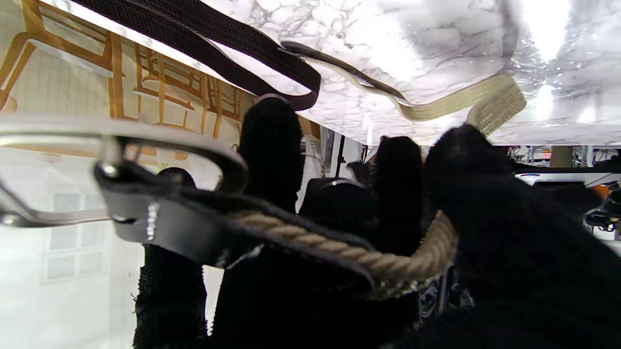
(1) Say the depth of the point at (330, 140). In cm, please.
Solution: 154.8 cm
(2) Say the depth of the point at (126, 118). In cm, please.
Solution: 54.2 cm
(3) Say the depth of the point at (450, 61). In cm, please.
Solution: 34.9 cm
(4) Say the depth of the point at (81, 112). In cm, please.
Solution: 47.6 cm
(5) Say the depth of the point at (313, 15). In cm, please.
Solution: 29.0 cm
